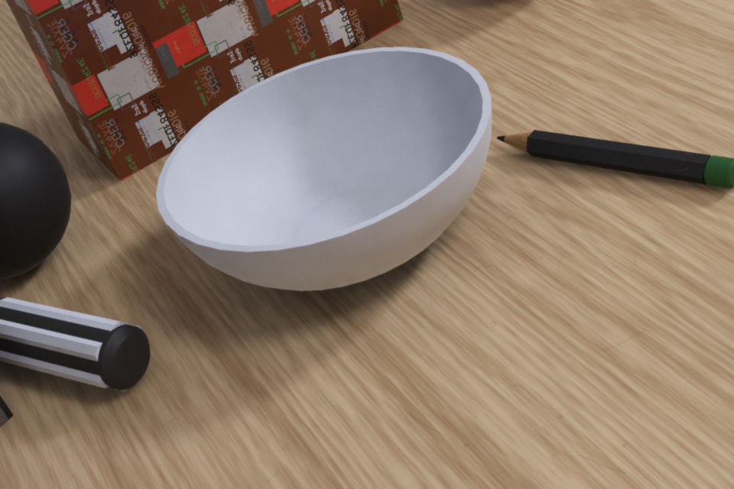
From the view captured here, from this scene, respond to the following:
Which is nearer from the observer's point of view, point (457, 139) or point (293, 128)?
point (457, 139)

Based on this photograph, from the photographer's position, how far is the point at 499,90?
1.649 feet

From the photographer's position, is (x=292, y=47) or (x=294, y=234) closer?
(x=294, y=234)

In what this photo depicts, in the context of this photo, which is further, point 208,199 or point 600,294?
point 208,199

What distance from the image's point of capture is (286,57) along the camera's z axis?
55.7 centimetres

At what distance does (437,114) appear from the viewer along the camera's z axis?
0.457 meters

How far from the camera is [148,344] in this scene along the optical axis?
41.4 cm

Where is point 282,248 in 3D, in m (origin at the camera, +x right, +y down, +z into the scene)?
(-0.027, 0.001, 0.376)

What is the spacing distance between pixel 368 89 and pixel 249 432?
0.533ft

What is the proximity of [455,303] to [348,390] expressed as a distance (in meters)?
0.050

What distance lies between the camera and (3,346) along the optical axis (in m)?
0.429

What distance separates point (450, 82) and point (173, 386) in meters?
0.156

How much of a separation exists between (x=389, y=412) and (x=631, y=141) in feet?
0.504

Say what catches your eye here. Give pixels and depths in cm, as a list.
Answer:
- pencil (626, 157): 42.3 cm

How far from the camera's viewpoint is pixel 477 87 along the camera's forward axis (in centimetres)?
42.4

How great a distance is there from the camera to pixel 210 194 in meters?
0.456

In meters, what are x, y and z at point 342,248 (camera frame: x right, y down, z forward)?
(-0.008, 0.001, 0.376)

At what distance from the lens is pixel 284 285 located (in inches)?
15.67
